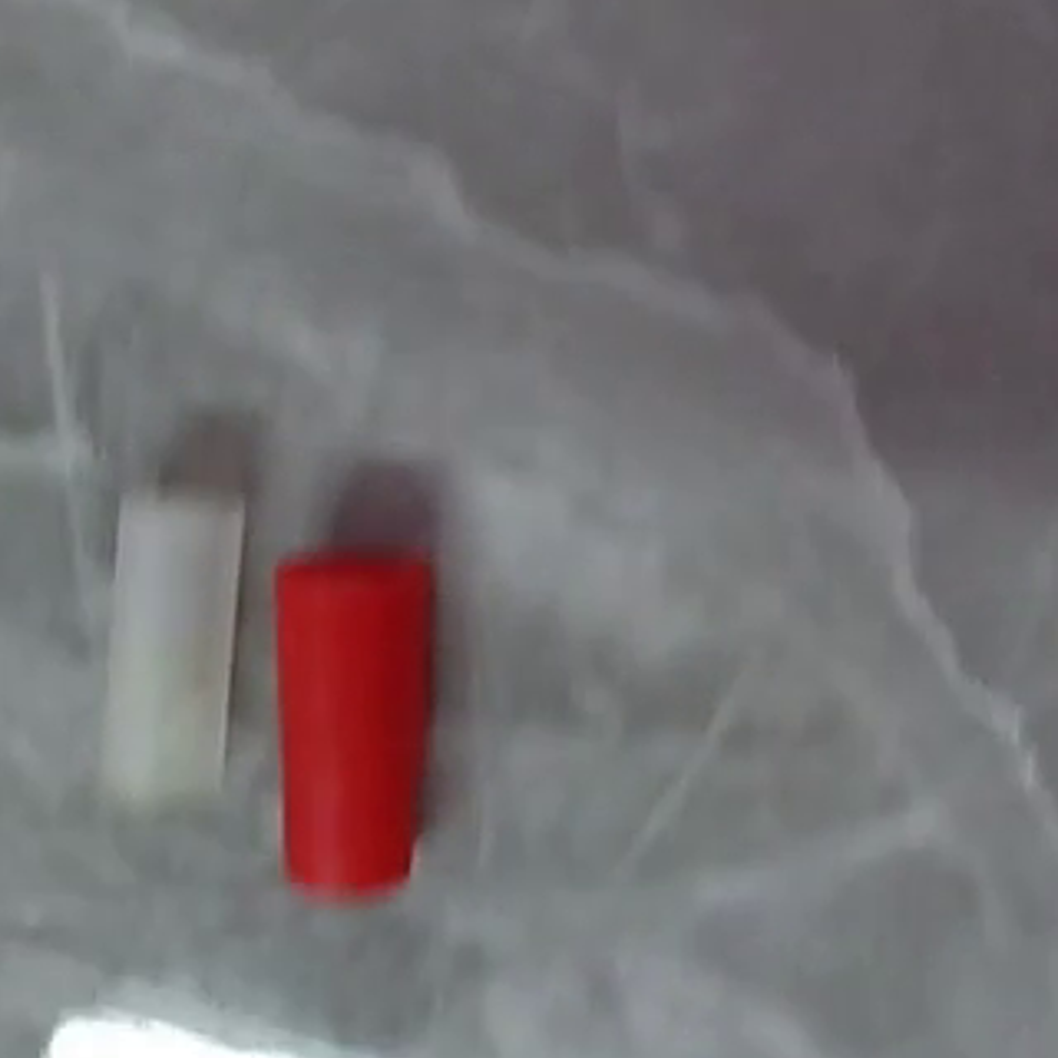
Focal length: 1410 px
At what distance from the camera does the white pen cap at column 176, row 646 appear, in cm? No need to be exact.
around 17 cm
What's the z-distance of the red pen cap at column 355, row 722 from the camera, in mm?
around 157 mm
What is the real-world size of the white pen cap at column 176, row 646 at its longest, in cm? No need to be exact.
around 4 cm
